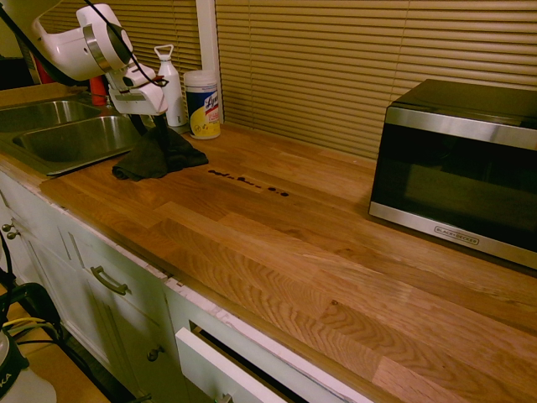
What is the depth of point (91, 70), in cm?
70.1
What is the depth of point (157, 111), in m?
0.816
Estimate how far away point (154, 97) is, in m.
0.804
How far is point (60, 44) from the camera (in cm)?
66.7
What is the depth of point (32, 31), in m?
0.574
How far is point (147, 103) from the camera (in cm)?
81.9
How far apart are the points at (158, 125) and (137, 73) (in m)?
0.135
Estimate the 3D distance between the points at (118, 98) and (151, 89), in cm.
15.4
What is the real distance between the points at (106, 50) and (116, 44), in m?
0.022
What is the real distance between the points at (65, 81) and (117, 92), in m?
0.175
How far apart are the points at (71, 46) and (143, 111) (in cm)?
21.3
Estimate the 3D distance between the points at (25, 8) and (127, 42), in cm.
23.2
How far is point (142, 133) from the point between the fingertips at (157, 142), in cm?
5.0
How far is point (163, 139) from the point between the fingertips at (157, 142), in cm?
5.4
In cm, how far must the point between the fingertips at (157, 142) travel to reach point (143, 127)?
5.8
